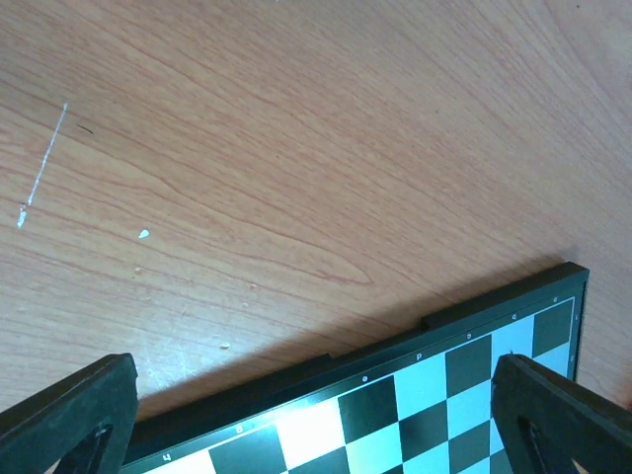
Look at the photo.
Prompt: Tell me whether the jaws would still fall short of the board at x=413, y=414 once pushed 19 centimeters along their axis.
A. Yes B. No
Response: B. No

Prompt: To get the tool pointing straight at the board at x=413, y=414, which way do I go and by how much?
A. left by 5.4 centimeters, down by 10.2 centimeters B. right by 5.4 centimeters, down by 10.2 centimeters C. left by 5.4 centimeters, up by 10.2 centimeters D. right by 5.4 centimeters, up by 10.2 centimeters
Response: B. right by 5.4 centimeters, down by 10.2 centimeters

